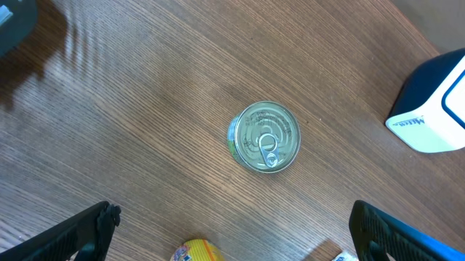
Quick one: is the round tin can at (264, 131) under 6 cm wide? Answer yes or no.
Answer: no
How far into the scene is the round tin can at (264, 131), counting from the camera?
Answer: 24.9 cm
